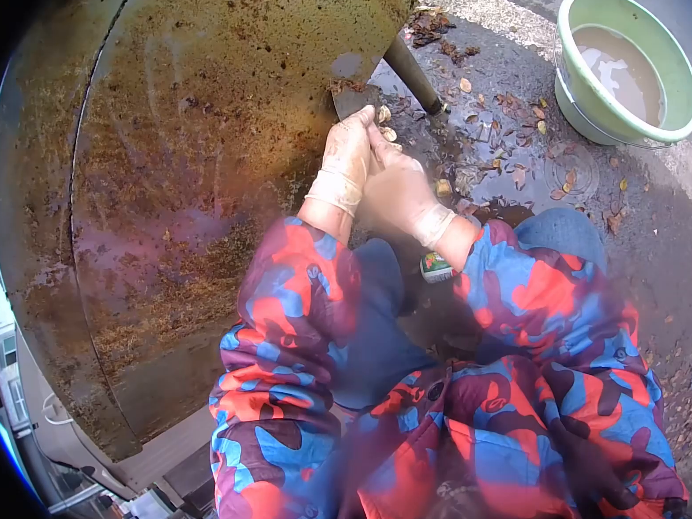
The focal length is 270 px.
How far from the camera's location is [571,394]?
13.8cm

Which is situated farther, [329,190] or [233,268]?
[233,268]

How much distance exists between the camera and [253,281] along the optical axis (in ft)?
0.888

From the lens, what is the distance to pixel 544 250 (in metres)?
0.224

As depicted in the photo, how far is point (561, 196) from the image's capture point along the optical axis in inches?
19.56

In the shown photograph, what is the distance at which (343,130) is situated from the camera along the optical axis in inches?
10.25

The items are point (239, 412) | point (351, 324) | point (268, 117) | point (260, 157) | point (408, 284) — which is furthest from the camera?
point (408, 284)

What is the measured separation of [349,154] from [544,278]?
0.237m

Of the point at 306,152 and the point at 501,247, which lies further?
the point at 306,152

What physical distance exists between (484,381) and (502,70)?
2.412 ft

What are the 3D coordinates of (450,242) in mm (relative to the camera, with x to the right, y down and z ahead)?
(104, -17, 256)

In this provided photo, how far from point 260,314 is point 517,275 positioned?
0.250 metres

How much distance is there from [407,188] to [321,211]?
0.091 m

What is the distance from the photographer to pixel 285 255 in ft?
0.845

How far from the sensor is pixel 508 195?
573mm

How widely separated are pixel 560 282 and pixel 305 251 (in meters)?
0.254

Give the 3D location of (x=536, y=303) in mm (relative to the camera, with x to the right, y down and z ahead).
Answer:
(183, 44, 211)

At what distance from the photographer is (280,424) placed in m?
0.196

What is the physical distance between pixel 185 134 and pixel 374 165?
0.689ft

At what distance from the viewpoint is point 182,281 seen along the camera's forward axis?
24.9cm

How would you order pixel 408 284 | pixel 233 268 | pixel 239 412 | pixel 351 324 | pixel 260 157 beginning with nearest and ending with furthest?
1. pixel 239 412
2. pixel 260 157
3. pixel 351 324
4. pixel 233 268
5. pixel 408 284

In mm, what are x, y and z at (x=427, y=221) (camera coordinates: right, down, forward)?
(83, -39, 264)

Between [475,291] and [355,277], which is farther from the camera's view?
[355,277]
